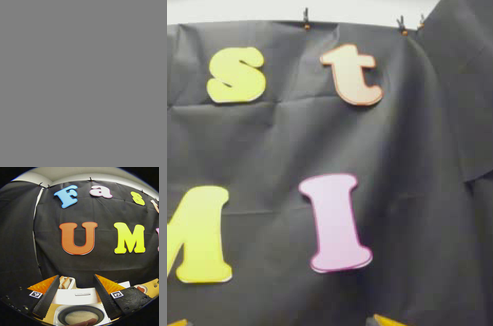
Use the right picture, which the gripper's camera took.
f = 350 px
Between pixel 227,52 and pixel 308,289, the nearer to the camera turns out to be pixel 308,289.
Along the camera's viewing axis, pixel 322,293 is 80.7 centimeters out.
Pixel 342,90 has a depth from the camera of 110.5 centimeters.
